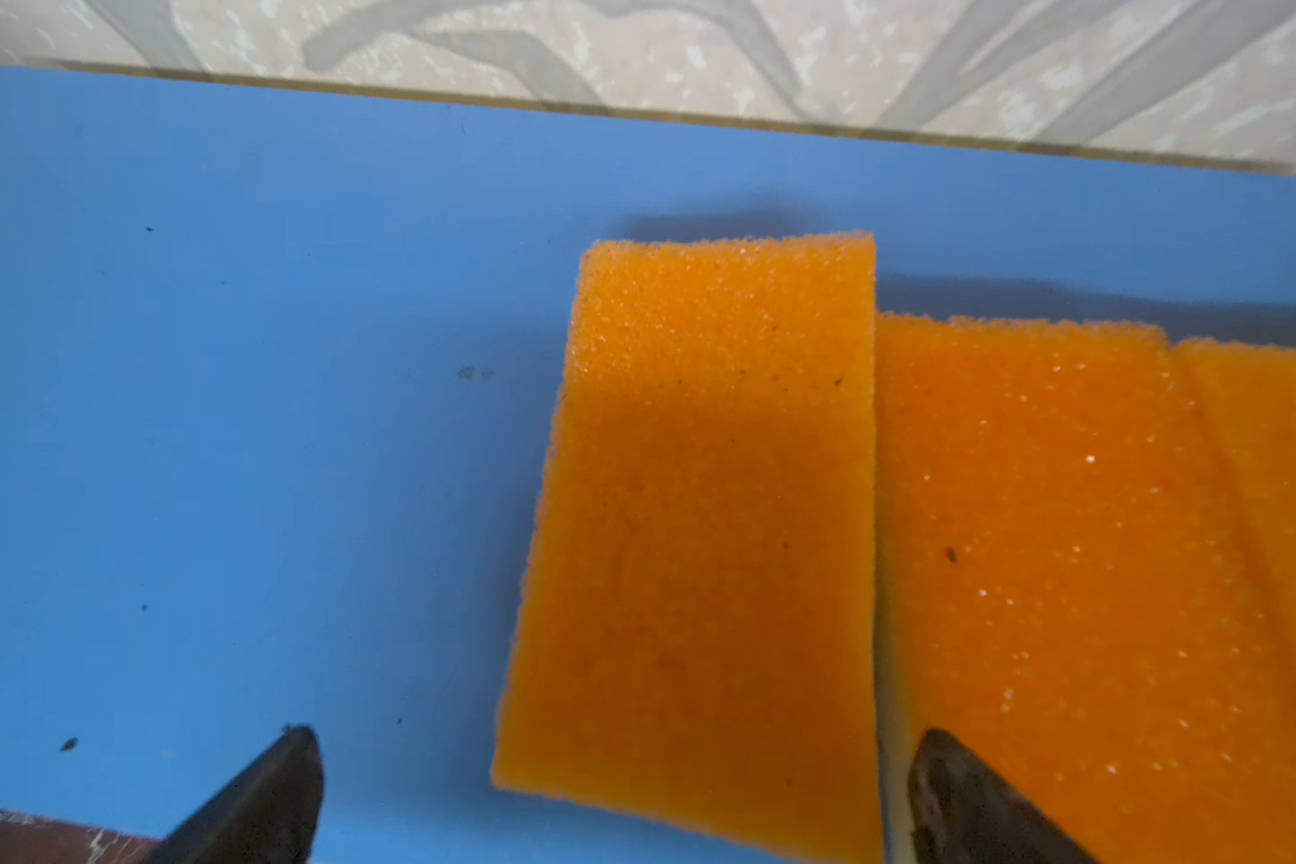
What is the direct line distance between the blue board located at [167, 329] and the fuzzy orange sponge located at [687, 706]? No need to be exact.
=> 170 mm
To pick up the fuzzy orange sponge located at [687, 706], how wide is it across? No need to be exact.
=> 69 mm
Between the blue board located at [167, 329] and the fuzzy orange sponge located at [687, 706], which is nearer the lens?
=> The fuzzy orange sponge
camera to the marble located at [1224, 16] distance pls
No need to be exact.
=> 190 mm
